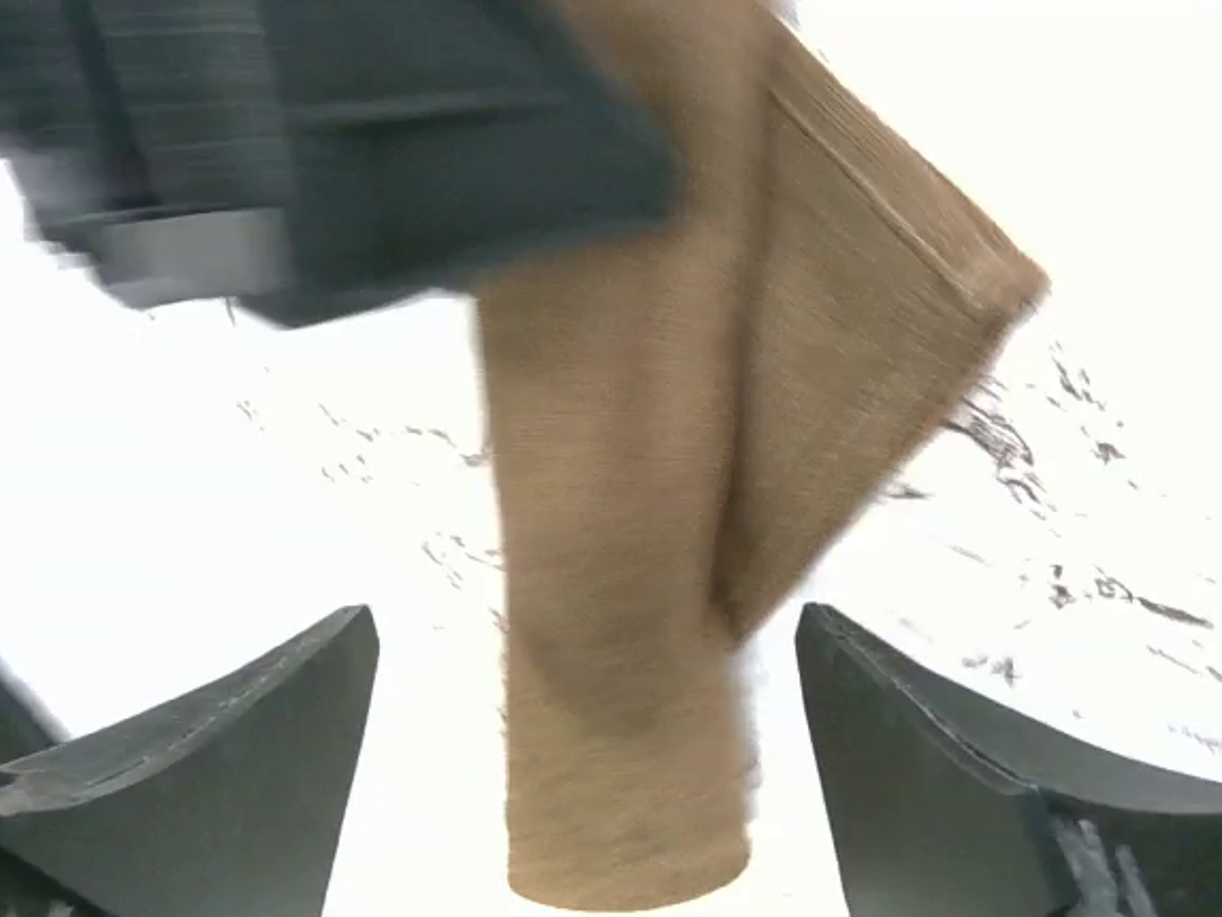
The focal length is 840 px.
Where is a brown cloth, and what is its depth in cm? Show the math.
Location: (713, 382)
Endpoints: (613, 909), (817, 61)
Span in pixels = √((817 - 613)² + (909 - 61)²) = 872 px
Actual span ≈ 18.4 cm
Distance = focal length · actual span / span in pixels = 840 · 18.4 / 872 = 17.7 cm
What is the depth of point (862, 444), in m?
0.169
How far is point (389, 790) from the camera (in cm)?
25.1
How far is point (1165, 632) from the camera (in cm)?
15.5
